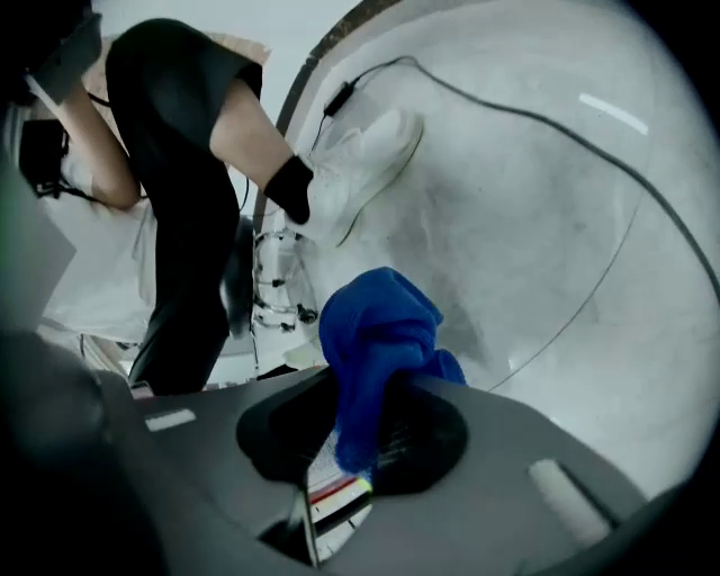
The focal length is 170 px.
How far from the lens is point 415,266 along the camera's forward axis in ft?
0.724

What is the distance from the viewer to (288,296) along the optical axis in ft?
2.079

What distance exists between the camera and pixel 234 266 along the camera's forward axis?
0.316 m

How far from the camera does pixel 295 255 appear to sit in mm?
573

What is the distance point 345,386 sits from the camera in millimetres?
87

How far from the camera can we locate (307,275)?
1.607ft

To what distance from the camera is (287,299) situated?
64.0cm

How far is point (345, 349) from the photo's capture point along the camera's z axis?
0.294 ft

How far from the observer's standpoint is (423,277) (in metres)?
0.211
